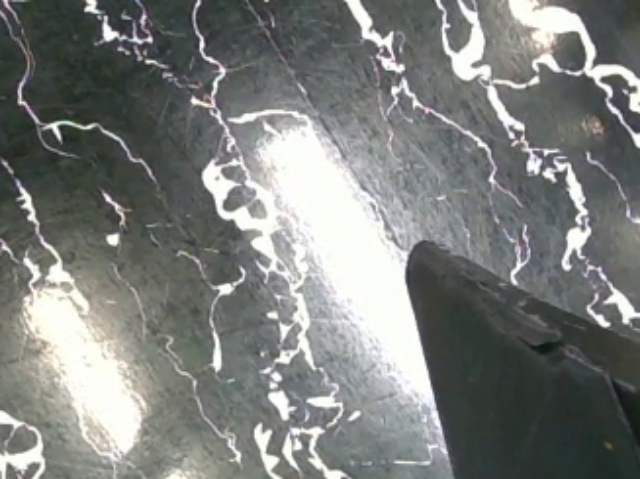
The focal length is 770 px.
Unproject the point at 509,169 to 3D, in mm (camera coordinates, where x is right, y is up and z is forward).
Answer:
(89, 34, 377)

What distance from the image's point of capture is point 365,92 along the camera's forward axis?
0.363 m

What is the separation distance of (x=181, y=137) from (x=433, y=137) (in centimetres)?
12.0

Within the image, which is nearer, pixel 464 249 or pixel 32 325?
pixel 32 325

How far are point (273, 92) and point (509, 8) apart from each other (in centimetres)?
12.0

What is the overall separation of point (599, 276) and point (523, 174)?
6.1 centimetres

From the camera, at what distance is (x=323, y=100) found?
14.19 inches

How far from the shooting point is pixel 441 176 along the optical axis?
37.2 cm

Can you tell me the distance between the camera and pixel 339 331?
37.3 cm

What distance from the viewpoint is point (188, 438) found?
0.367 metres

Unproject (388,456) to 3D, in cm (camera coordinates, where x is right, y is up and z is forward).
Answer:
(3.1, -10.2, 38.2)

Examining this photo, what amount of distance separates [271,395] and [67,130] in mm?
159

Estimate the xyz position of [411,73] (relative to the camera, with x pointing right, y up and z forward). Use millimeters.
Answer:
(43, 79, 365)

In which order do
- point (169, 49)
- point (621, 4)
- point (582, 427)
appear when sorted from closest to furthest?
point (582, 427)
point (169, 49)
point (621, 4)

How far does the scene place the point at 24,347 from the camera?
13.82 inches

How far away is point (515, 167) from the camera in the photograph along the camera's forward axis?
37.7cm

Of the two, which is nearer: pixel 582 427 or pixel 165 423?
pixel 582 427

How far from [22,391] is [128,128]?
5.30 inches

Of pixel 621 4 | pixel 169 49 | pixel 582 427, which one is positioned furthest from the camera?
pixel 621 4

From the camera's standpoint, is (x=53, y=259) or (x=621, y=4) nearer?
(x=53, y=259)

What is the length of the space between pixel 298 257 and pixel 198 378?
0.074m

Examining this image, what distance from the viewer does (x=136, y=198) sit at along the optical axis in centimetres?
35.2

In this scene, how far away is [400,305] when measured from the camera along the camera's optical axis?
376 millimetres
